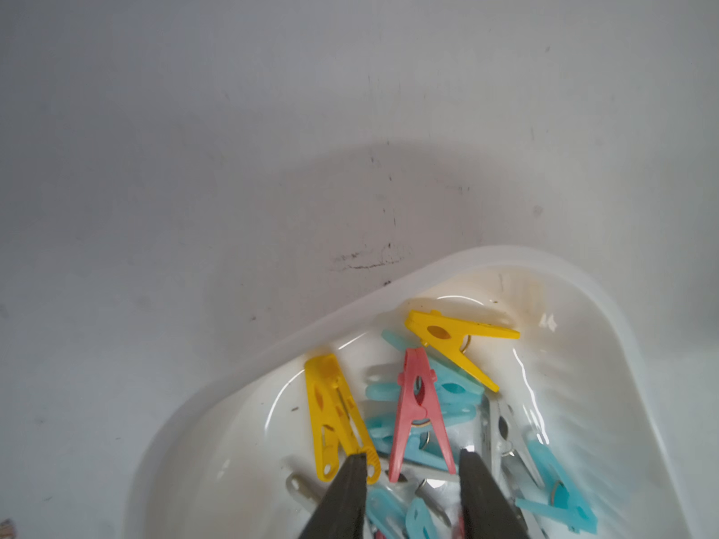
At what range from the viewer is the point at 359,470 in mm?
80

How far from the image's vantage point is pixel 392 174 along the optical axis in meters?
0.146

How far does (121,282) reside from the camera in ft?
0.467

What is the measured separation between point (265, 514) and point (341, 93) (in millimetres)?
192

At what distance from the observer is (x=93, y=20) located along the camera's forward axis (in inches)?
5.39

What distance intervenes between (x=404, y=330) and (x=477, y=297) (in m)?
0.041

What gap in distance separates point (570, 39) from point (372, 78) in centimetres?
10.3

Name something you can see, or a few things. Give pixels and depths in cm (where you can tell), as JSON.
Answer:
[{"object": "yellow clothespin", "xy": [332, 415], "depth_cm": 14.0}, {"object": "red clothespin", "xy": [417, 410], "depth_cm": 13.8}, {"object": "scuffed white bench", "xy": [221, 164], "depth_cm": 14.2}, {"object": "grey clothespin", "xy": [503, 429], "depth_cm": 14.6}, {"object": "white storage box", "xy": [230, 401]}]

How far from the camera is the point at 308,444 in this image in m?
0.148

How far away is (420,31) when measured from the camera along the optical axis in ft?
0.467

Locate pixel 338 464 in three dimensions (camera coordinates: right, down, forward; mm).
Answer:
(-10, 88, 144)

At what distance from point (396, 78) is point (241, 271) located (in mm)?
112

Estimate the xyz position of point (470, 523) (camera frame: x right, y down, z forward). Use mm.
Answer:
(26, 57, 69)

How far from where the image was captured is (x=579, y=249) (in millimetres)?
151

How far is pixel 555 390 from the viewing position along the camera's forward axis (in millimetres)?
151
